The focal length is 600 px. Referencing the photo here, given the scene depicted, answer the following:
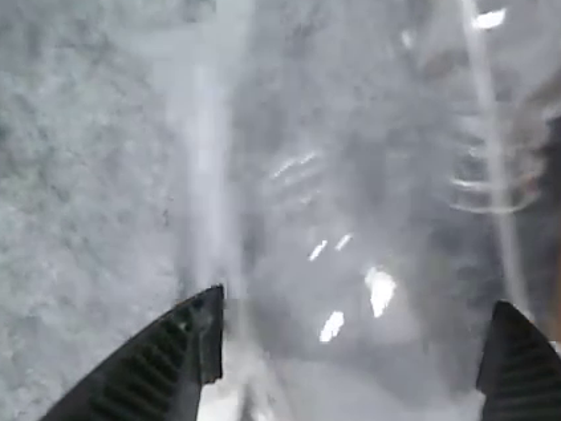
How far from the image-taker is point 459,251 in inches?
5.55

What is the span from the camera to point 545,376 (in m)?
0.101

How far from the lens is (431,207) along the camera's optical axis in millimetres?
136

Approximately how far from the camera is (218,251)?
13.8 centimetres

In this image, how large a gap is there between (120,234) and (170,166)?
2.0 centimetres

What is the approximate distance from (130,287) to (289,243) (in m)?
0.039

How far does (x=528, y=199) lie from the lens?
0.136 metres

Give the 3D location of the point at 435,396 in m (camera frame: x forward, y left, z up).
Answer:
(0.157, -0.041, -0.049)

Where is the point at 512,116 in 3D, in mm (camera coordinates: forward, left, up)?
(128, -50, 20)

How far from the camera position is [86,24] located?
0.118 m

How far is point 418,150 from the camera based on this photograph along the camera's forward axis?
13.1 centimetres

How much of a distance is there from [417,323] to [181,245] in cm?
6.1

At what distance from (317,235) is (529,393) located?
5.7cm

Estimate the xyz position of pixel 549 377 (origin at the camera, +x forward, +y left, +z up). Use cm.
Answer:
(10.1, -4.6, -2.8)

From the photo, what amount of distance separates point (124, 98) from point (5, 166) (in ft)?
0.097

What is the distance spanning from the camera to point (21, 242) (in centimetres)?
13.5

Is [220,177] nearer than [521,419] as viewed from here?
No

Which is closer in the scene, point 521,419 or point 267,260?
point 521,419

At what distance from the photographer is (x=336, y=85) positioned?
0.410 feet

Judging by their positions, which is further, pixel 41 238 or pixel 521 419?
pixel 41 238
